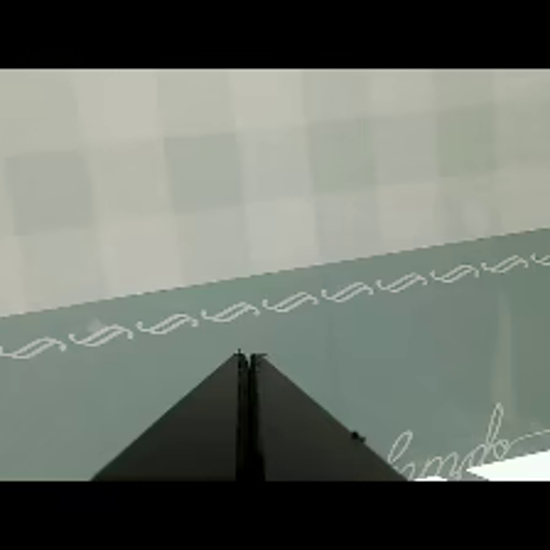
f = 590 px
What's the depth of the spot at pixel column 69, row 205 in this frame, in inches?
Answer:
11.7 in
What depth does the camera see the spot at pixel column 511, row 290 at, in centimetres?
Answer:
36.6 cm
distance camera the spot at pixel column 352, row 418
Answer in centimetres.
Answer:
34.9 cm
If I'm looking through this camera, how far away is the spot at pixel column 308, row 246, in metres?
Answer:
0.330 m
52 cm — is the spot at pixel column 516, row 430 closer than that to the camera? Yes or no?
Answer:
yes
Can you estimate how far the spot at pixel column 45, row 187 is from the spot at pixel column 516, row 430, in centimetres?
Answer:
31.9 cm
